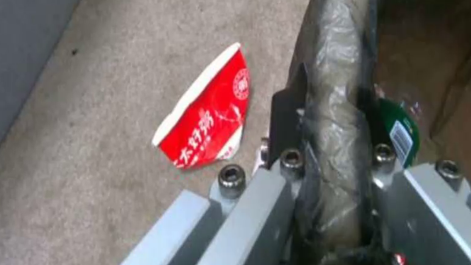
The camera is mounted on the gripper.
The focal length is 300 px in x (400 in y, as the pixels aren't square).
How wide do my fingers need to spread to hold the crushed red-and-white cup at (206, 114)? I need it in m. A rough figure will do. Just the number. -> 0.10
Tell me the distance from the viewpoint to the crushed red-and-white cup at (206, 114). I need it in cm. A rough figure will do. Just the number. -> 45
